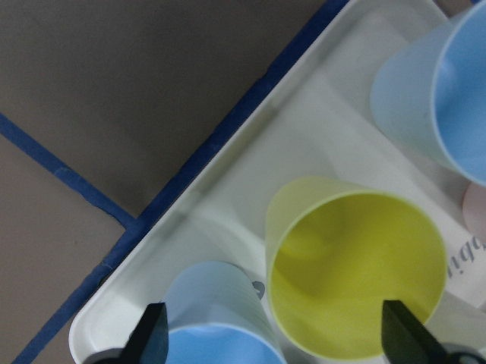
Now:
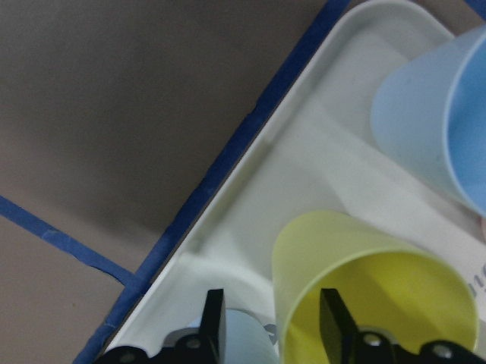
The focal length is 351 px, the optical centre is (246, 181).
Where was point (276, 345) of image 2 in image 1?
[262, 299]
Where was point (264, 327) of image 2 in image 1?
[252, 283]
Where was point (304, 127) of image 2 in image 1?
[308, 96]
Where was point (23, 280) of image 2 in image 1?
[31, 213]
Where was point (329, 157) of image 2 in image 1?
[328, 127]
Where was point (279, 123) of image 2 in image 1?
[285, 90]
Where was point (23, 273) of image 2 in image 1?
[31, 206]
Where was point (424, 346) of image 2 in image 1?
on the gripper
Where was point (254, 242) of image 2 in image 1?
[250, 200]
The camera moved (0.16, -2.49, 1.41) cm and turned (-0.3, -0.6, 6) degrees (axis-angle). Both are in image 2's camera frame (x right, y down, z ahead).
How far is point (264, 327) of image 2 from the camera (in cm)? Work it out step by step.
Same point in image 1: (252, 283)
Lens distortion: small
With the camera's turn undone = (252, 283) rotated by (0.3, 0.6, -6) degrees = (266, 280)
Shift in y = 280 - 327 = -47 px
Pixels from centre = 280 - 181 = 99 px
Depth = (focal length × move down - pixels from centre × move ahead) / shift = (351 × (-2.49) - 99 × 1.41) / (-47) = (-873.99 - 139.59) / (-47) = -1013.58 / (-47) = 21.6 cm
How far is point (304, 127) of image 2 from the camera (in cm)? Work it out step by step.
Same point in image 1: (308, 96)
Lens distortion: small
With the camera's turn undone = (308, 96) rotated by (0.3, 0.6, -6) degrees = (303, 88)
Shift in y = 88 - 127 = -39 px
Pixels from centre = 88 - 181 = -93 px
Depth = (focal length × move down - pixels from centre × move ahead) / shift = (351 × (-2.49) - (-93) × 1.41) / (-39) = (-873.99 - (-131.13)) / (-39) = -742.86 / (-39) = 19.0 cm
